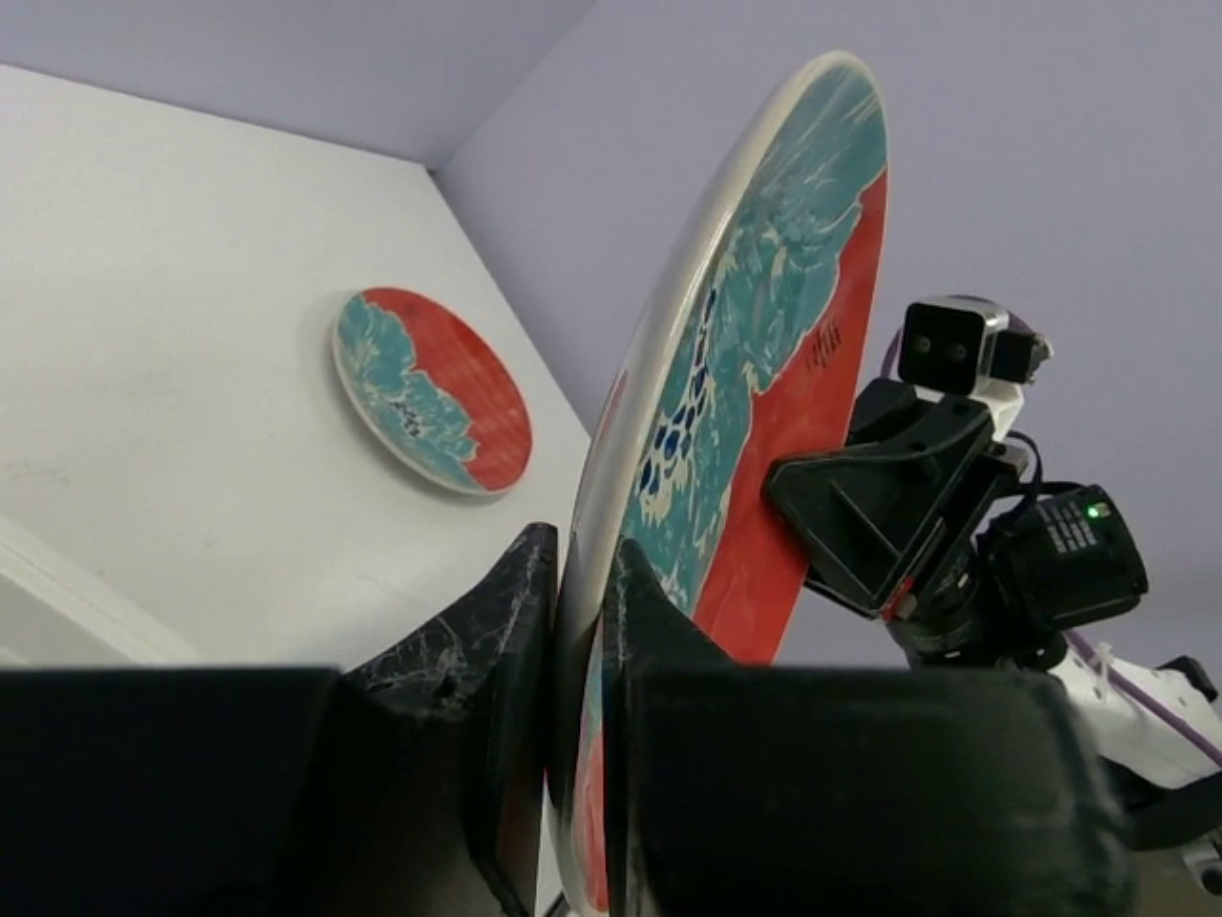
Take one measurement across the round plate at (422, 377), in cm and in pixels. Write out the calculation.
True size ≈ 20.8 cm
Edges: (346, 304), (518, 476)
Size in the image = √((518 − 346)² + (476 − 304)²) = 243 px
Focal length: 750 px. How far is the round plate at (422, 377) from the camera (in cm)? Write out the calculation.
Depth = focal length × true size ÷ size in the image = 750 × 20.8 ÷ 243 = 64.2 cm
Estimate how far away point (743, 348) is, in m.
0.216
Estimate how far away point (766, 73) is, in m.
0.759
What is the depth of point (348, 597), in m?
0.510
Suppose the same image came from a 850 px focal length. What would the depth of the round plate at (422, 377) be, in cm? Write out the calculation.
Depth = focal length × true size ÷ size in the image = 850 × 20.8 ÷ 243 = 72.8 cm
